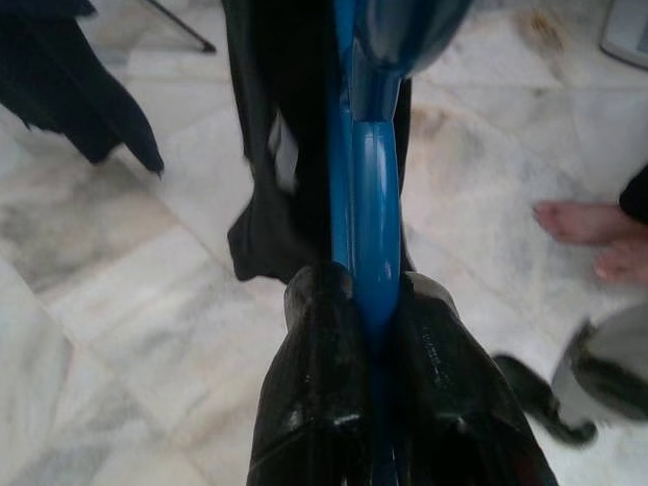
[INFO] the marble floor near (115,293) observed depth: 82.4 cm
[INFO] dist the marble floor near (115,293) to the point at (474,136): 80.7 cm
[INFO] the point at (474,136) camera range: 91.7 cm
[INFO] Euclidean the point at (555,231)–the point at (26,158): 114.5 cm
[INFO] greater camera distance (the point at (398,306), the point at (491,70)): the point at (491,70)
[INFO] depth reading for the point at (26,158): 95.2 cm
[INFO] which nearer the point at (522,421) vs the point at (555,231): the point at (522,421)
